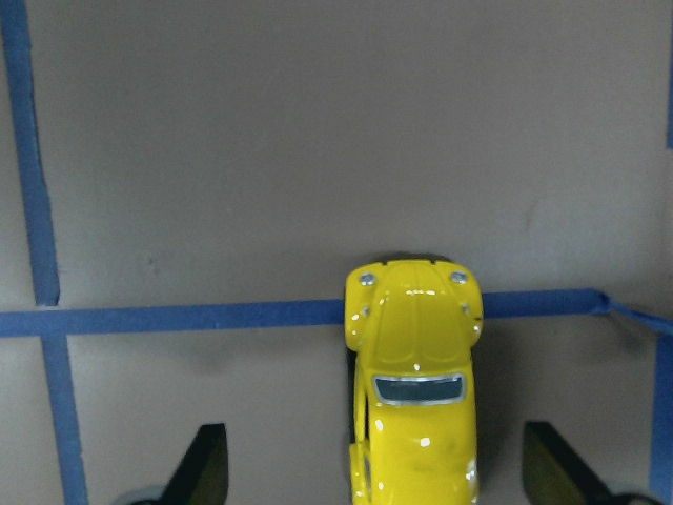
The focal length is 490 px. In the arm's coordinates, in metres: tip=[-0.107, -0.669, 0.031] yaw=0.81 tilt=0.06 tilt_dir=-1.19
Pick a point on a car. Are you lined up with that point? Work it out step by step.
Car: at (414, 310)
Going straight down, the gripper lands at: (376, 429)
Error right in the image ≈ 0.013 m
Error up in the image ≈ 0.037 m
Image right, in the arm's axes = (cos(yaw), sin(yaw)) = (cos(0.81), sin(0.81)) = (0.689, 0.724)
Image up, in the arm's axes = (-sin(yaw), cos(yaw)) = (-0.724, 0.689)
Move = error right × image right + error up × image up = 0.013 × (0.689, 0.724) + 0.037 × (-0.724, 0.689) = (-0.018, 0.035) m
Target = tip + move = (-0.107, -0.669) + (-0.018, 0.035) = (-0.125, -0.634) m
Distance to move = √((-0.018)² + 0.035²) = 0.039 m
Lined up (within 0.02 m)? 0.039 ≥ 0.02, so no
